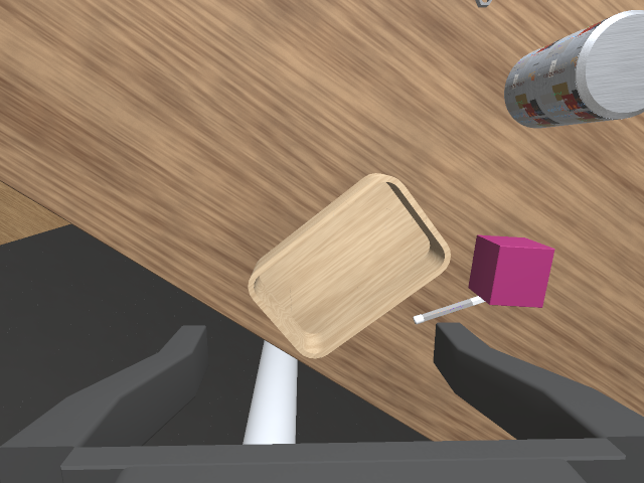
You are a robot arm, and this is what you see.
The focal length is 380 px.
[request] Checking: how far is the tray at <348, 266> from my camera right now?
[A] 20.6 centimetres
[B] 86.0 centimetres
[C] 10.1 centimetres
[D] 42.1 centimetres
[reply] [D] 42.1 centimetres
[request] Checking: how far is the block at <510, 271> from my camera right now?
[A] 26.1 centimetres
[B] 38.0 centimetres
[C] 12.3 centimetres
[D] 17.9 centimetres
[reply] [B] 38.0 centimetres
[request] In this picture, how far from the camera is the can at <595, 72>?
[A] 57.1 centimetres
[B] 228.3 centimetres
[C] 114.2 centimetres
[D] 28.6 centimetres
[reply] [D] 28.6 centimetres
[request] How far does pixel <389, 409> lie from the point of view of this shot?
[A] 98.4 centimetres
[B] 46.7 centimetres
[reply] [B] 46.7 centimetres
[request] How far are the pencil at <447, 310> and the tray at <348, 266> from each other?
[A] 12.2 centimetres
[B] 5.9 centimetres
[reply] [A] 12.2 centimetres
